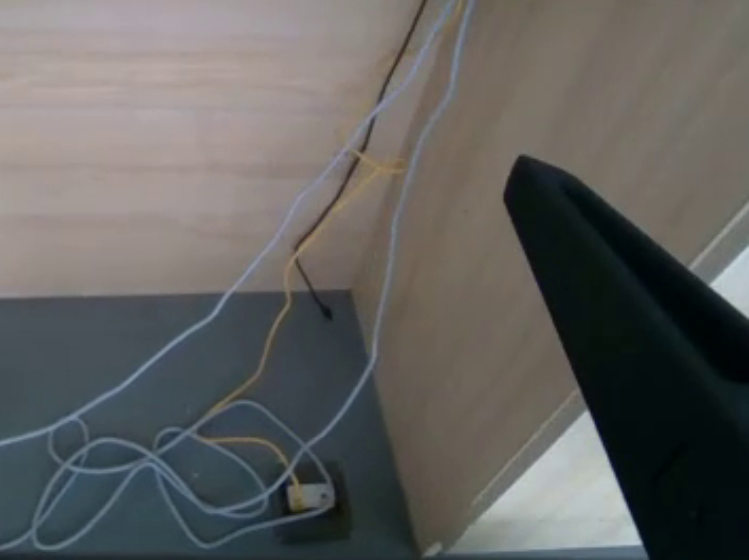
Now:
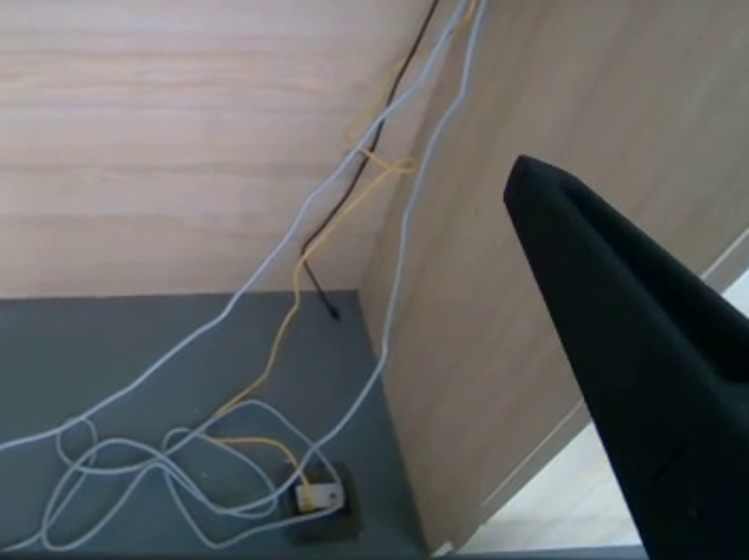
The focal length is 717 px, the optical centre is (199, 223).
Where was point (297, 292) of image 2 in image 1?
[288, 292]
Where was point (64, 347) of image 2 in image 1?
[56, 347]
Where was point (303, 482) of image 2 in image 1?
[294, 482]
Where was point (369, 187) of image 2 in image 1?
[359, 187]
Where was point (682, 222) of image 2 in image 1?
[664, 221]
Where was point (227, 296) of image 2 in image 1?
[218, 296]
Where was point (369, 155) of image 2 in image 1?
[359, 155]
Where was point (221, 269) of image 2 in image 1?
[212, 268]
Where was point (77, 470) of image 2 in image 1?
[68, 469]
